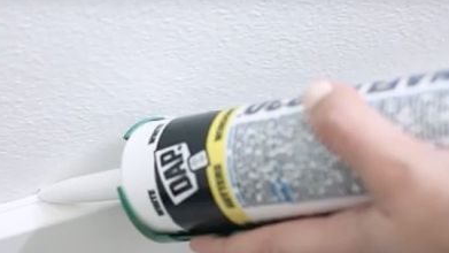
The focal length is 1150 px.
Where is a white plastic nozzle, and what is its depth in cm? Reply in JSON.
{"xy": [84, 189], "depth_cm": 57.5}
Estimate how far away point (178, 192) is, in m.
0.524
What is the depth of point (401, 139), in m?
0.463
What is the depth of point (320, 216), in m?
0.510
